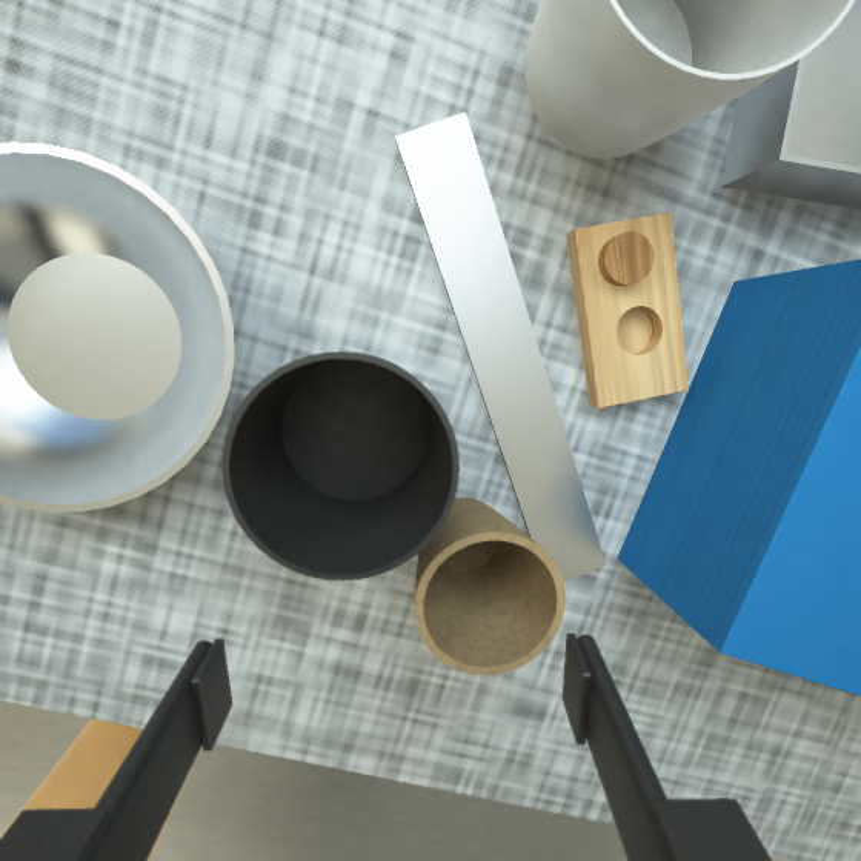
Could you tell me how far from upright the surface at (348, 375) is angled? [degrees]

90

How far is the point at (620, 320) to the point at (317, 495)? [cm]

15.2

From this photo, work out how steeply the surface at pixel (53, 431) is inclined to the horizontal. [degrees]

37

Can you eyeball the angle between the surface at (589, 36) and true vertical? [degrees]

3

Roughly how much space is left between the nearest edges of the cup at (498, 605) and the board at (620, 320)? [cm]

6.3

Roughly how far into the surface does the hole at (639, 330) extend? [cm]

0.9

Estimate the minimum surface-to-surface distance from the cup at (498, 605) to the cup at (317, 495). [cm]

1.0

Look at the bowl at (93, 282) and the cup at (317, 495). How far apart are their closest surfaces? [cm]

1.4

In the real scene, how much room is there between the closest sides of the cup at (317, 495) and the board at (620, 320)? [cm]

7.3

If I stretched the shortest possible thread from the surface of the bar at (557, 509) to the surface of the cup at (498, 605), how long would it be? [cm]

1.0

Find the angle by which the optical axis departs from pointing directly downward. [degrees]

11

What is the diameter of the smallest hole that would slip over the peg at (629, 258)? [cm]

2.1

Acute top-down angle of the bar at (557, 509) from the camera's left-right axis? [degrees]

70

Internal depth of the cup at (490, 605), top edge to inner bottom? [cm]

6.2

